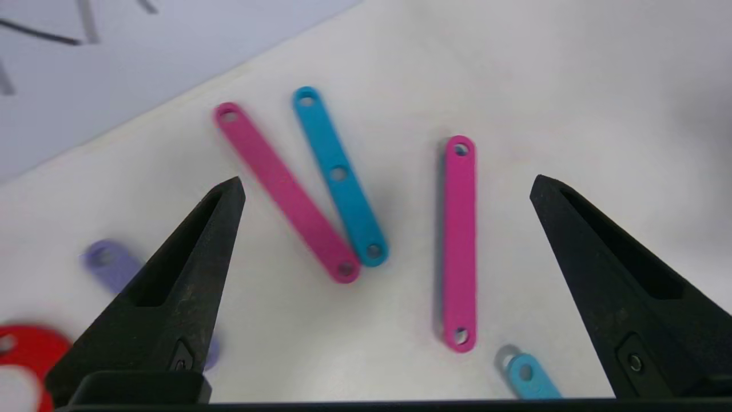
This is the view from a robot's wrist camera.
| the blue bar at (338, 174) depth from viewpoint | 228 millimeters |
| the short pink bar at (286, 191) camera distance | 214 millimeters |
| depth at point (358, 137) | 238 millimeters |
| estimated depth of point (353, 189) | 223 millimeters |
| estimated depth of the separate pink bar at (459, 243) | 223 millimeters |
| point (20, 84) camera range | 209 millimeters |
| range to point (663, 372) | 68 millimeters |
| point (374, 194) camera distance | 230 millimeters |
